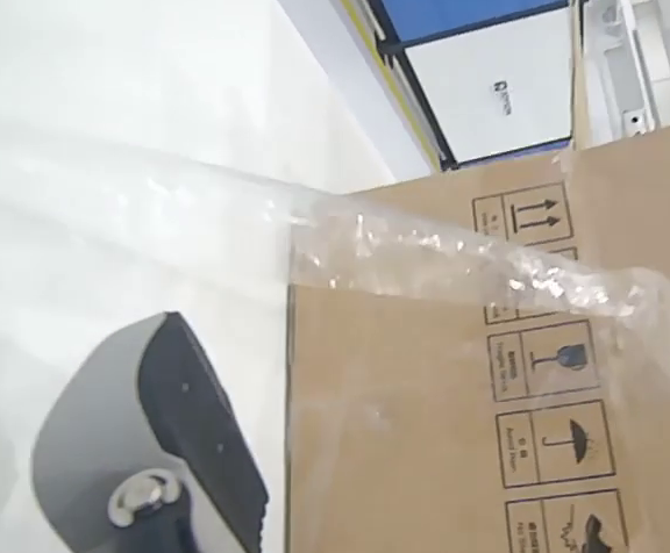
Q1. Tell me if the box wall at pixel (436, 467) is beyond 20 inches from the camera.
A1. nope

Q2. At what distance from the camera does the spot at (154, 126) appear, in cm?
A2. 24.5 centimetres

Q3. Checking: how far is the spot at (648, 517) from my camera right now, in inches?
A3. 7.6 inches

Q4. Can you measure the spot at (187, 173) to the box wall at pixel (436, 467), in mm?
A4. 166 millimetres

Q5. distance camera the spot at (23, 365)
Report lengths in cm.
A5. 17.1 centimetres

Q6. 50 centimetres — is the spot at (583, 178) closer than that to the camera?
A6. yep

